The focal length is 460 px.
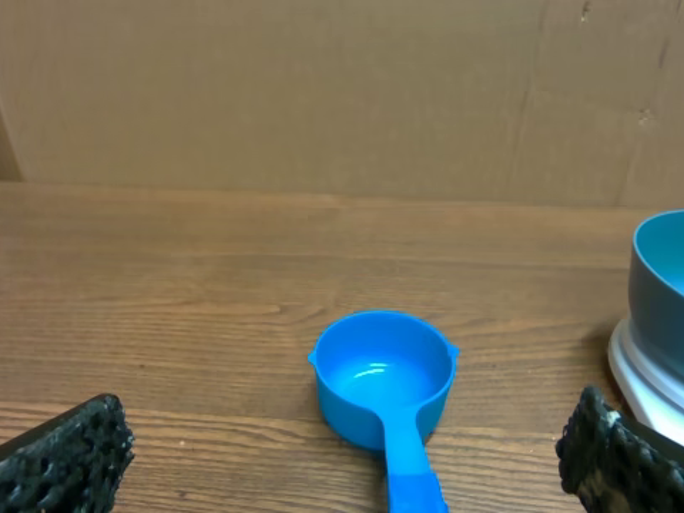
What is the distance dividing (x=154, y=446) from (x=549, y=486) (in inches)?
9.18

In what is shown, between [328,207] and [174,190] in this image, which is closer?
[328,207]

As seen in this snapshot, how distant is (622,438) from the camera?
7.8 cm

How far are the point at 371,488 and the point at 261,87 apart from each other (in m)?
0.467

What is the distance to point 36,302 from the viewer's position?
1.338 ft

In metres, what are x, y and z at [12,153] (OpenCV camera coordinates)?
(-0.449, -0.141, 0.638)

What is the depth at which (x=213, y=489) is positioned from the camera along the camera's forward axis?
258 millimetres

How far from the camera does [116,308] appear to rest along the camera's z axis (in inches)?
15.83

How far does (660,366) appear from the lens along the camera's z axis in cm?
28.4

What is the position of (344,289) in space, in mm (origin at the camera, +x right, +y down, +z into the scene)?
(2, 31, 427)

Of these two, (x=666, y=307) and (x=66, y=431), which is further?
(x=666, y=307)

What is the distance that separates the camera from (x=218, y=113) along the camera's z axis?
0.584 m

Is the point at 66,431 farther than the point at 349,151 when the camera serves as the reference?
No

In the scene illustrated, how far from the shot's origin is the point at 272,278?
0.443 meters

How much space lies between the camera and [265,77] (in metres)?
0.557

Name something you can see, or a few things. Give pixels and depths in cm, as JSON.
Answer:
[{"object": "brown cardboard wall", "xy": [324, 86], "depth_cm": 55.7}, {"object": "scoop", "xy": [384, 378], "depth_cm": 31.9}]

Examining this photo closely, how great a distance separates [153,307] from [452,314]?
10.17 inches

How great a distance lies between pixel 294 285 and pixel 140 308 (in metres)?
0.134
